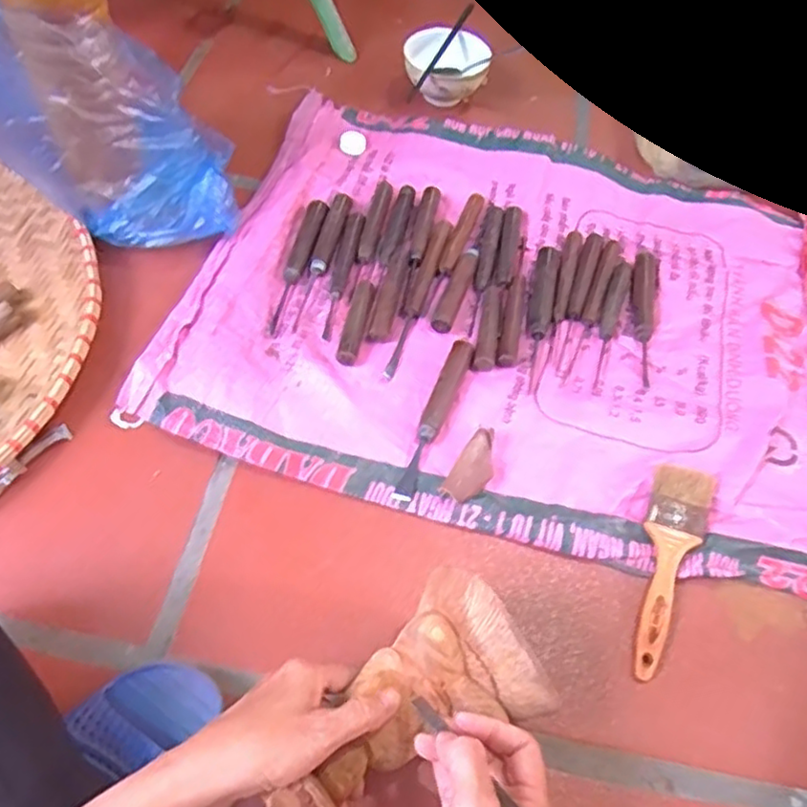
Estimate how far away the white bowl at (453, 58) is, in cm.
86.8
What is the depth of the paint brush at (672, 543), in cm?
54.6
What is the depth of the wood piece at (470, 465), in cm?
58.7
